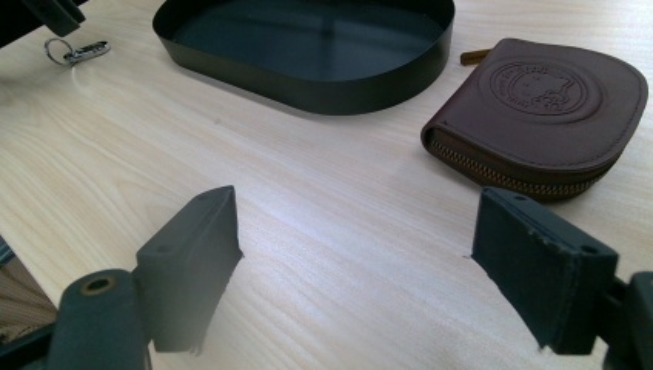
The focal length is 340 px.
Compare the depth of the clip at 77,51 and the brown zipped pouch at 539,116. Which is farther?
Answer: clip
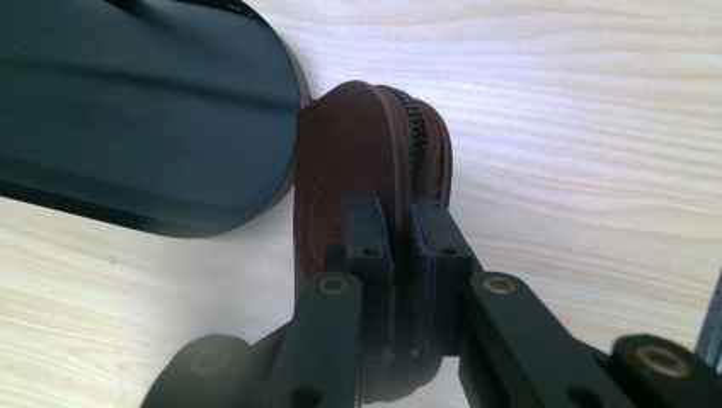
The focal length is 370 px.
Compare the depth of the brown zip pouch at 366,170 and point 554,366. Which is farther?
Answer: brown zip pouch at 366,170
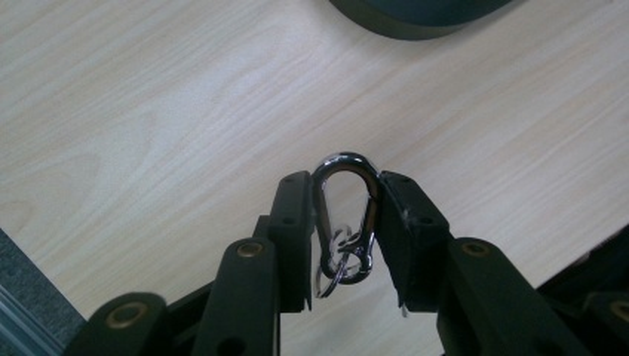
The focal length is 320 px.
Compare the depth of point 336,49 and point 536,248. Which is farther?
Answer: point 536,248
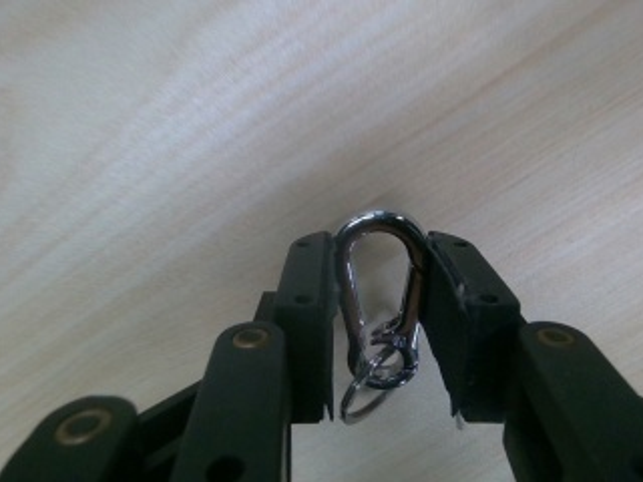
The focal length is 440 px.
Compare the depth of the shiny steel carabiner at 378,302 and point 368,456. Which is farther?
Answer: point 368,456
